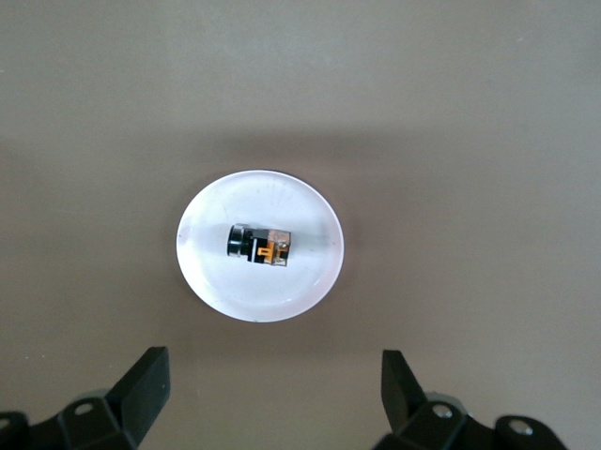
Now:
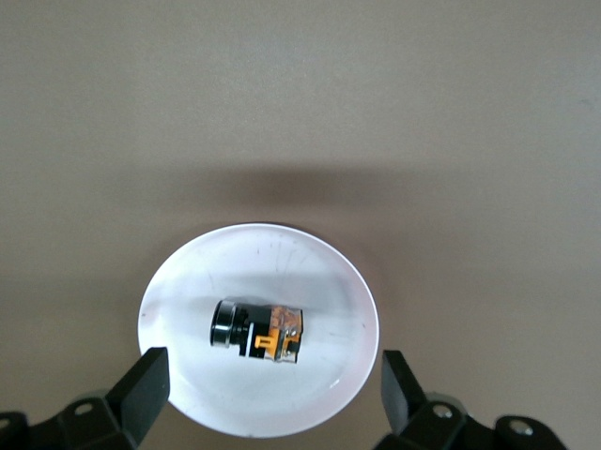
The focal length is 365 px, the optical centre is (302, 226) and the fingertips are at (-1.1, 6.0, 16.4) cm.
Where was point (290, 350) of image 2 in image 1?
[282, 257]
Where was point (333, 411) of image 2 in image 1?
[313, 303]
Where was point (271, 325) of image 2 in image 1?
[268, 240]
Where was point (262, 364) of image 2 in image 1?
[262, 267]
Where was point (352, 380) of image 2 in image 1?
[325, 282]
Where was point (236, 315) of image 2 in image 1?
[244, 234]
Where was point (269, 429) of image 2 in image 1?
[270, 316]
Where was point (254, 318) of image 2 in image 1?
[257, 235]
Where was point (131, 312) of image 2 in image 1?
[171, 235]
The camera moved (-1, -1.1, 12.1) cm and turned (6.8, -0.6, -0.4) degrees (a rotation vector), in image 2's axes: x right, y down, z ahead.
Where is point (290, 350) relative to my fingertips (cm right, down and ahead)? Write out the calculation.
In image 1: (282, 257)
Lens distortion: small
Corrected for the turn = (282, 257) rotated by (-6.8, 0.6, 0.4) degrees = (285, 301)
Disparity in y = 301 - 350 = -49 px
Pixels from centre = 301 - 226 = 75 px
Depth = (focal length * move down - pixels from centre * move ahead) / disparity = (365 * (-1.1) - 75 * 12.1) / (-49) = (-401.5 - 907.5) / (-49) = -1309 / (-49) = 26.7 cm
Right of the camera = (x - centre x) * depth / focal length = (290 - 302) * 26.7 / 365 = -0.9 cm
Down from the camera = (y - centre y) * depth / focal length = (350 - 226) * 26.7 / 365 = 9.1 cm
From the fingertips = (right, down, depth) - fingertips = (-0.9, 9.1, 26.7) - (-1.1, 6.0, 16.4) = (0.2, 3.1, 10.3) cm
Is that point where the fingertips would close? no
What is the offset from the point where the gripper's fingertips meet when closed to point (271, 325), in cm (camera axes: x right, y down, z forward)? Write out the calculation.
In image 1: (268, 240)
Lens distortion: small
Corrected for the turn = (268, 240) rotated by (-6.8, 0.6, 0.4) degrees = (271, 284)
Disparity in y = 284 - 325 = -41 px
Pixels from centre = 284 - 226 = 58 px
Depth = (focal length * move down - pixels from centre * move ahead) / disparity = (365 * (-1.1) - 58 * 12.1) / (-41) = (-401.5 - 701.8) / (-41) = -1103.3 / (-41) = 26.9 cm
Right of the camera = (x - centre x) * depth / focal length = (271 - 302) * 26.9 / 365 = -2.3 cm
Down from the camera = (y - centre y) * depth / focal length = (325 - 226) * 26.9 / 365 = 7.3 cm
From the fingertips = (right, down, depth) - fingertips = (-2.3, 7.3, 26.9) - (-1.1, 6.0, 16.4) = (-1.2, 1.3, 10.5) cm
Is that point where the fingertips would close? no
